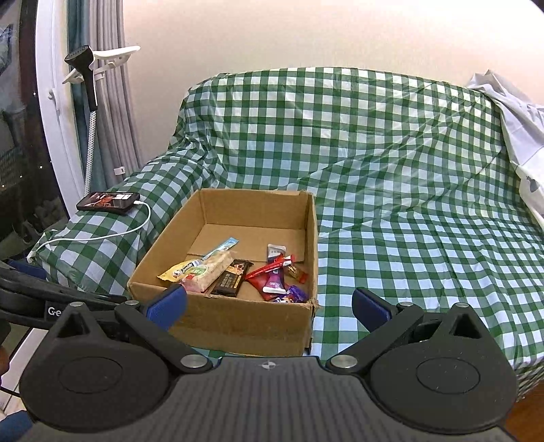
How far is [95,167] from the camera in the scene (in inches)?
32.84

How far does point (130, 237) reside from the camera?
18.41 inches

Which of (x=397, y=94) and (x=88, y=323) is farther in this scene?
(x=397, y=94)

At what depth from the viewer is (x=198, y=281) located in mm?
428

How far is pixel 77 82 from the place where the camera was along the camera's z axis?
2.108ft

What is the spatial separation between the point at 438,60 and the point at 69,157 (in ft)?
5.488

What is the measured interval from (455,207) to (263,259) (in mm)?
677

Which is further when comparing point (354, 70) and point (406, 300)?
point (354, 70)

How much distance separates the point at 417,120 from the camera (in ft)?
2.262

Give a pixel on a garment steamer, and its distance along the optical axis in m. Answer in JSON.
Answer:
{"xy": [85, 71], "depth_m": 0.584}

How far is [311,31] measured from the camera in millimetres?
742

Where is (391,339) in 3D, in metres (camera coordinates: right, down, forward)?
(0.037, 0.034, 0.065)

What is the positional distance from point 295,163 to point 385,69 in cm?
53.4

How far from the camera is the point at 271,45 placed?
0.797 m

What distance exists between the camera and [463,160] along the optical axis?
680 mm

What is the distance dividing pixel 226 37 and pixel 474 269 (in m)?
1.147

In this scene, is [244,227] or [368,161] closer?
[244,227]

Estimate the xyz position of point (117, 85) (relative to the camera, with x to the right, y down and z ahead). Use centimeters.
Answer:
(-68.3, -63.8, 86.1)
